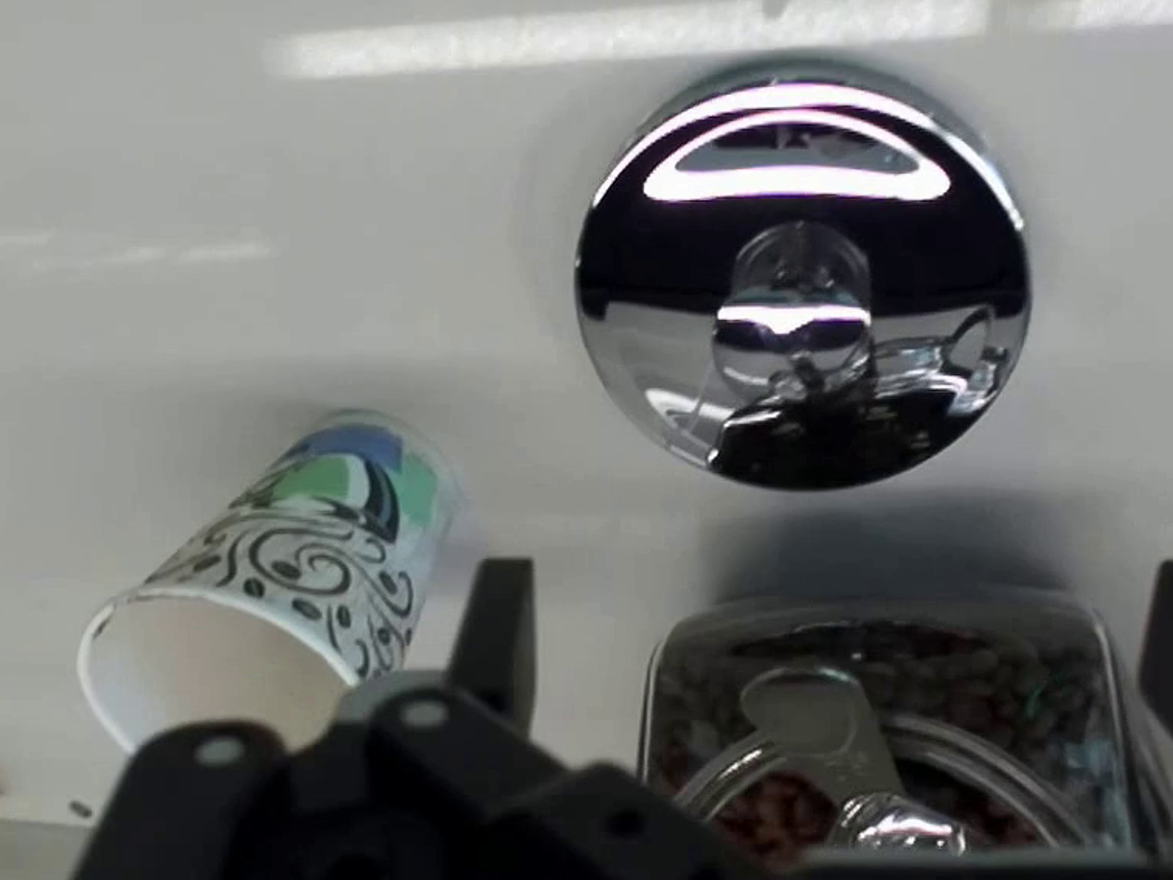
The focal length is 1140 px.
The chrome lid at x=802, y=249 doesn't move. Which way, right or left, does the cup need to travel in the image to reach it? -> Right.
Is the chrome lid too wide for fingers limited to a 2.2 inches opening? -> Yes.
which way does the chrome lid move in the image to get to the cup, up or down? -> Down.
